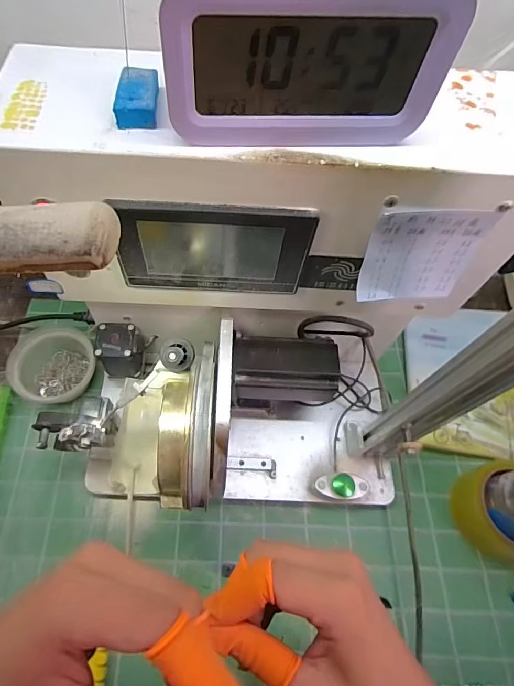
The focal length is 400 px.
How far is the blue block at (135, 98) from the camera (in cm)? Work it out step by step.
Edge pixels: (135, 67), (135, 129)
Actual span ≈ 3.6 cm
Span in pixels = 129 - 67 = 62 px
Distance = focal length × actual span / span in pixels = 400 × 3.6 / 62 = 23.2 cm
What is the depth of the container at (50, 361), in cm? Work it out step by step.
Edge pixels: (5, 364), (96, 364)
Actual span ≈ 11.3 cm
Span in pixels = 96 - 5 = 91 px
Distance = focal length × actual span / span in pixels = 400 × 11.3 / 91 = 49.7 cm
